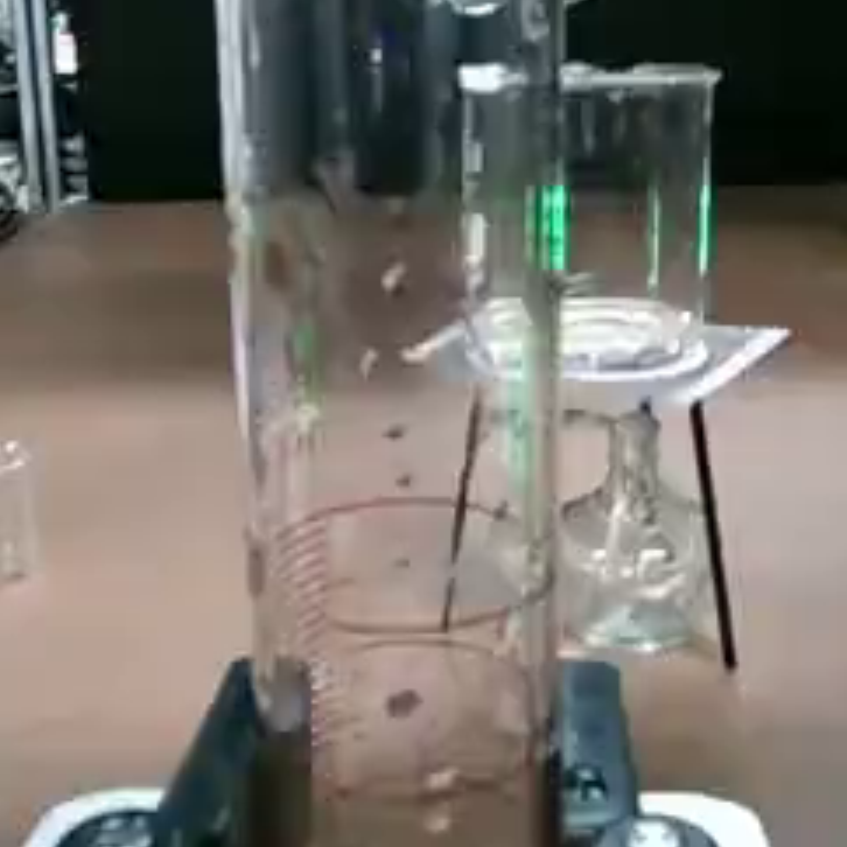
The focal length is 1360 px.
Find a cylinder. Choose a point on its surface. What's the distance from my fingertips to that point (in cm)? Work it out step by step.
Where the fingertips would meet: pixel (427, 729), depth ≈ 15.6 cm
Cylinder: pixel (390, 225), depth ≈ 11.9 cm
Ahead = object depth − fingertip depth = 11.9 − 15.6 = -3.7 cm
Right of the fingertips ≈ -0.1 cm
Down from the fingertips ≈ -5.6 cm
Total distance = √(ahead² + right² + down²) = √((-3.7)² + (-0.1)² + (-5.6)²) = 6.7 cm
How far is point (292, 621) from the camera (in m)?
0.130
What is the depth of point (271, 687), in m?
0.133
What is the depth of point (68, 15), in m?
1.670
